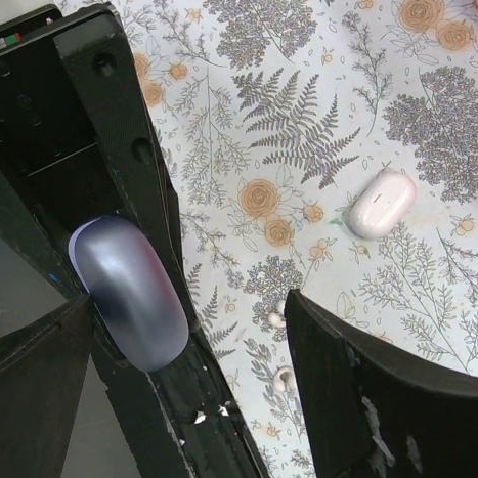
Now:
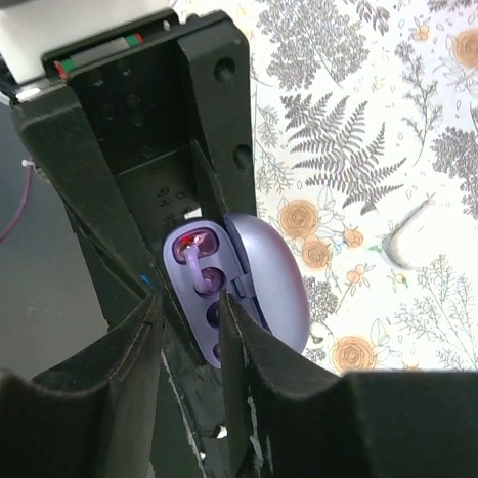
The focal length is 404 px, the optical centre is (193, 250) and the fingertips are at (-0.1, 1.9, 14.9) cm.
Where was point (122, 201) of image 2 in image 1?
[20, 201]
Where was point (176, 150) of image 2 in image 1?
[88, 147]
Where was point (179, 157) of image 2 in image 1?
[95, 153]
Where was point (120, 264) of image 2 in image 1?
[30, 264]
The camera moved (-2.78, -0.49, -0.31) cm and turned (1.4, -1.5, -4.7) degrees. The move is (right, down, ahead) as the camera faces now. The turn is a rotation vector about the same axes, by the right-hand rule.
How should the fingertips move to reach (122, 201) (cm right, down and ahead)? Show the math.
In image 1: (20, 201)
Lens distortion: small
Corrected for the turn = (20, 201) rotated by (-1.4, 1.5, 4.7) degrees = (37, 198)
Shift in x = 37 − 122 = -85 px
Pixels from centre = 37 − 193 = -156 px
Depth = (focal length × move right − pixels from centre × move ahead) ÷ shift = (404 × (-2.78) − (-156) × (-0.31)) ÷ (-85) = (-1123.12 − 48.36) ÷ (-85) = -1171.48 ÷ (-85) = 13.8 cm
Right of the camera = (x − centre x) × depth ÷ focal length = (122 − 193) × 13.8 ÷ 404 = -2.4 cm
Down from the camera = (y − centre y) × depth ÷ focal length = (201 − 250) × 13.8 ÷ 404 = -1.7 cm
Offset = (right, down, depth) − fingertips = (-2.4, -1.7, 13.8) − (-0.1, 1.9, 14.9) = (-2.3, -3.6, -1.1) cm
Would the fingertips close on that exact spot? no
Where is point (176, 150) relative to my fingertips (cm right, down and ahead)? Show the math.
In image 1: (88, 147)
Lens distortion: small
Corrected for the turn = (88, 147) rotated by (-1.4, 1.5, 4.7) degrees = (108, 150)
Shift in x = 108 − 176 = -68 px
Pixels from centre = 108 − 193 = -85 px
Depth = (focal length × move right − pixels from centre × move ahead) ÷ shift = (404 × (-2.78) − (-85) × (-0.31)) ÷ (-68) = (-1123.12 − 26.35) ÷ (-68) = -1149.47 ÷ (-68) = 16.9 cm
Right of the camera = (x − centre x) × depth ÷ focal length = (176 − 193) × 16.9 ÷ 404 = -0.7 cm
Down from the camera = (y − centre y) × depth ÷ focal length = (150 − 250) × 16.9 ÷ 404 = -4.2 cm
Offset = (right, down, depth) − fingertips = (-0.7, -4.2, 16.9) − (-0.1, 1.9, 14.9) = (-0.6, -6.1, 2.0) cm
Would the fingertips close on that exact spot? no
